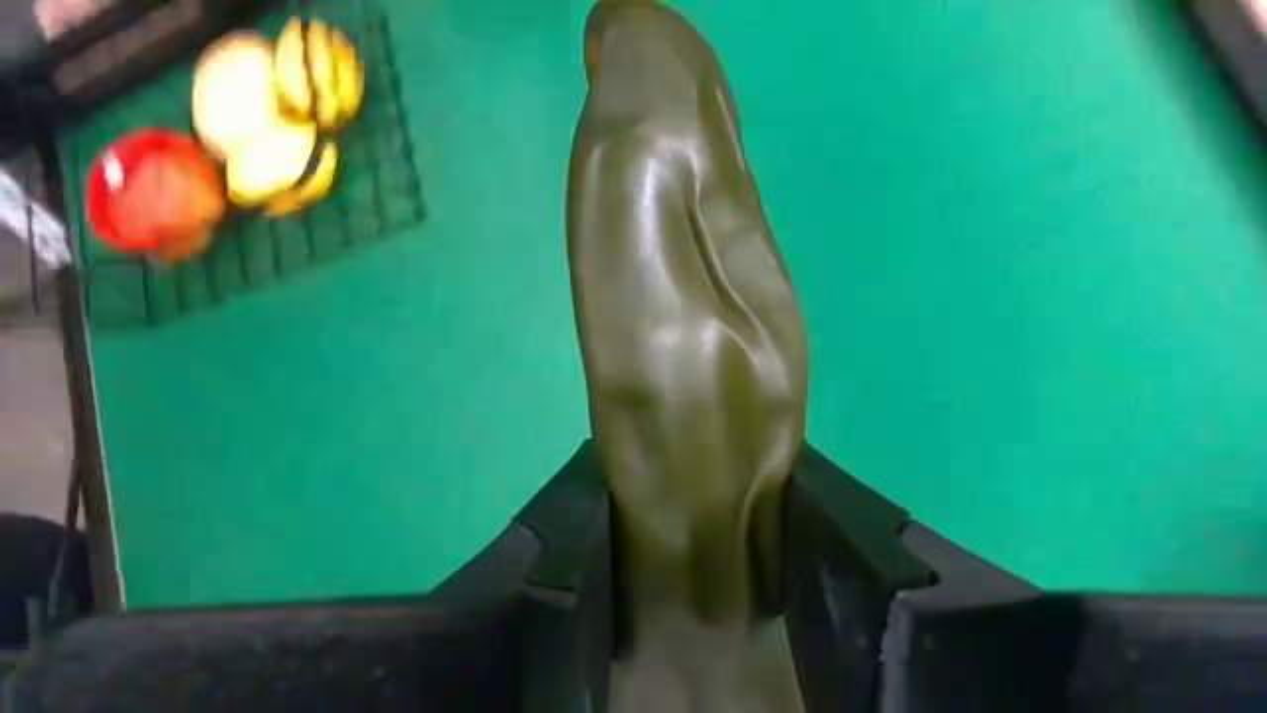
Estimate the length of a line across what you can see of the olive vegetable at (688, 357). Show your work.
Actual span ≈ 3.1 cm
Opposite edges: (584, 366), (806, 347)
Apparent span = √((806 − 584)² + (366 − 347)²) = 223 px
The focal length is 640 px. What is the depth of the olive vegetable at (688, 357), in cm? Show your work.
Depth = focal length × actual span ÷ apparent span = 640 × 3.1 ÷ 223 = 8.9 cm
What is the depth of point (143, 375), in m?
0.46
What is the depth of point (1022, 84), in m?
0.34
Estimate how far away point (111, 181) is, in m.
0.40
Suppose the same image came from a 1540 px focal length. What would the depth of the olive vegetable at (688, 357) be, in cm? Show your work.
Depth = focal length × actual span ÷ apparent span = 1540 × 3.1 ÷ 223 = 21.4 cm
